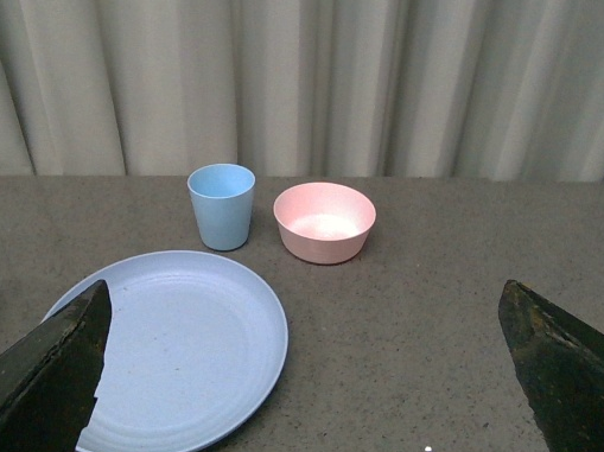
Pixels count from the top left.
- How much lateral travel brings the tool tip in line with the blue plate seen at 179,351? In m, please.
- left: 0.079 m
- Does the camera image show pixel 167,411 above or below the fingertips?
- below
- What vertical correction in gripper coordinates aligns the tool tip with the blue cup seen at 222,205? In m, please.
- down: 0.206 m
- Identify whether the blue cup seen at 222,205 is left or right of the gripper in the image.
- left
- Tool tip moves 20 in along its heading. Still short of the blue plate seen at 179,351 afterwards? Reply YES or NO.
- NO
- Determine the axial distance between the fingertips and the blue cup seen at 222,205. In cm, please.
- 35.9 cm
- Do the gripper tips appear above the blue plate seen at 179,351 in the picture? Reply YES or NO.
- YES
